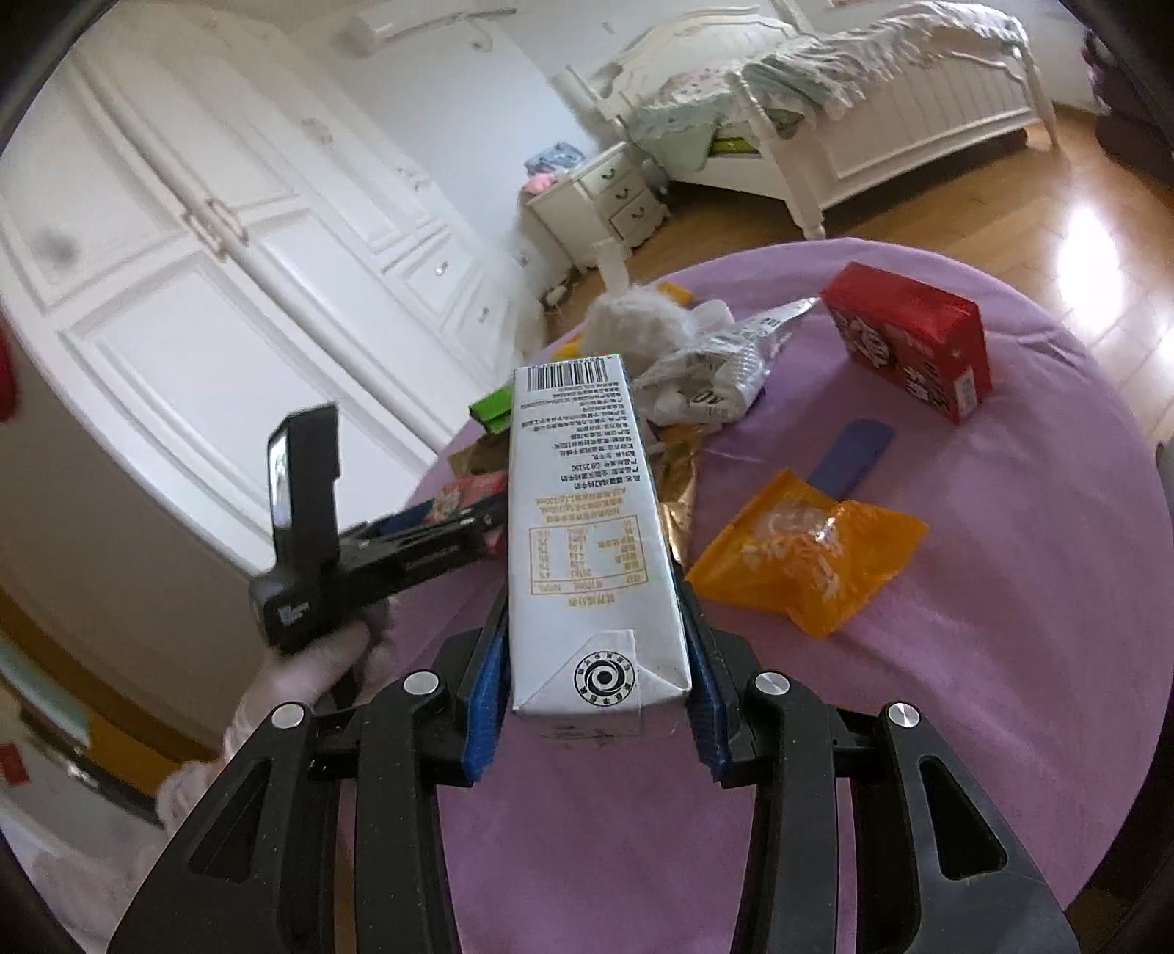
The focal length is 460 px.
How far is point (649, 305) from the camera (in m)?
0.262
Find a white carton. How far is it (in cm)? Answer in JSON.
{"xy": [596, 637], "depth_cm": 9.1}
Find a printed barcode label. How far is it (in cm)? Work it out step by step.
Position in the image: (585, 369)
Edges: (527, 378), (607, 368)
Apparent size = √((607 - 527)² + (378 - 368)²) = 81 px
Physical size ≈ 2.5 cm
Distance from the camera = focal length × physical size / apparent size = 460 × 2.5 / 81 = 14.2 cm
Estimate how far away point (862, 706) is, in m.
0.133
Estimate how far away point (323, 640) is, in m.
0.202
